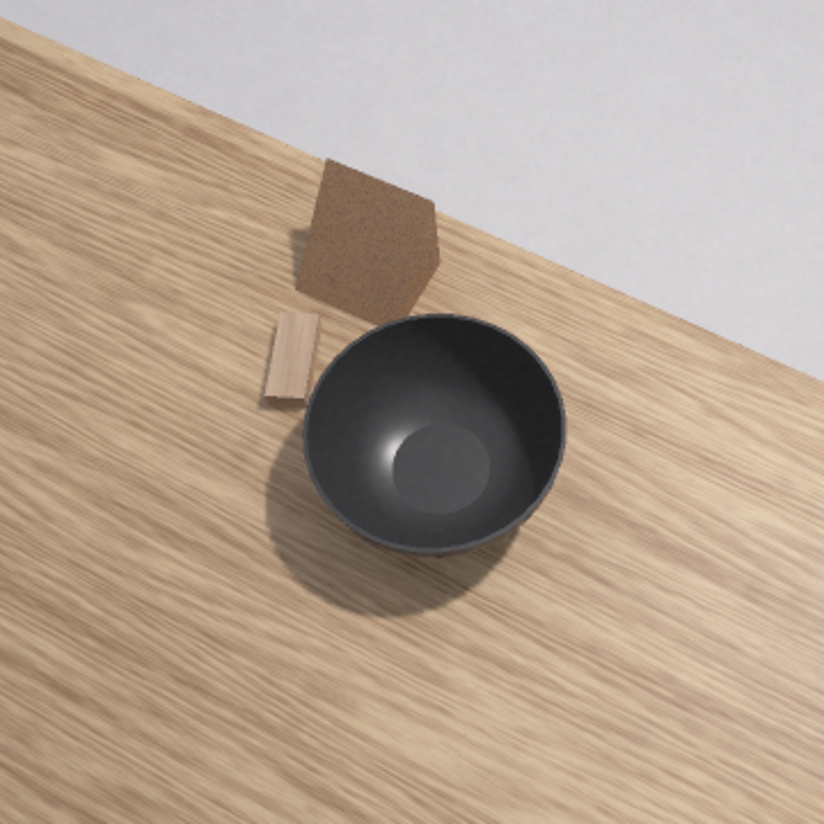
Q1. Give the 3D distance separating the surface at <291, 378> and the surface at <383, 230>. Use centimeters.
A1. about 13 cm

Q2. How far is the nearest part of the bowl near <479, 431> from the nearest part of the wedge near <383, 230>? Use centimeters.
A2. about 5 cm

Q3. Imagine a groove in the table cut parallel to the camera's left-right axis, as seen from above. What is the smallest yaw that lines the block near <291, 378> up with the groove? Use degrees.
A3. about 83 deg

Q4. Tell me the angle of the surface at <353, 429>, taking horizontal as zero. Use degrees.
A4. about 51 deg

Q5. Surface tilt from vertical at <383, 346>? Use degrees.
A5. about 14 deg

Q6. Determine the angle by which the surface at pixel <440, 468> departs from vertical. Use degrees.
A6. about 90 deg

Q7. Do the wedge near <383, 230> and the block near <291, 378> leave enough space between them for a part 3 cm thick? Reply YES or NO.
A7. NO

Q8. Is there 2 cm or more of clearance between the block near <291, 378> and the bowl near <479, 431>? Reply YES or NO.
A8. YES

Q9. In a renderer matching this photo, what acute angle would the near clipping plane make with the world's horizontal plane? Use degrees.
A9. about 26 deg

